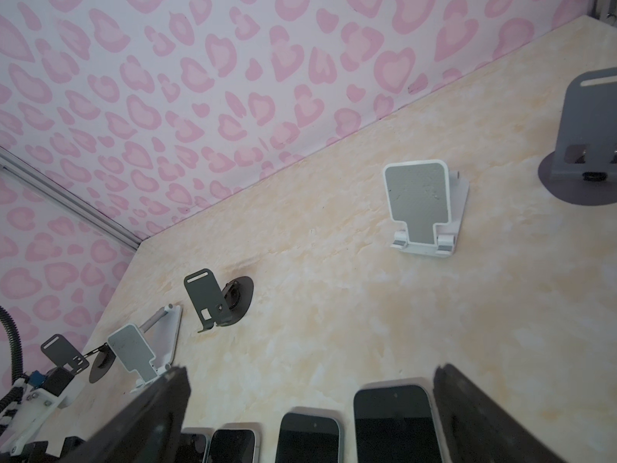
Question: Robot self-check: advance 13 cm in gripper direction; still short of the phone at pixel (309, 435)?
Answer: No

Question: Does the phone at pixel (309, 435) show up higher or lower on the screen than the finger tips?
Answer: Lower

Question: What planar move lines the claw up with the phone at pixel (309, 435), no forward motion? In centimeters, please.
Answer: 0.3 to the right, 19.5 down

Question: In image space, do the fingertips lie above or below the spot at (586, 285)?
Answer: Below

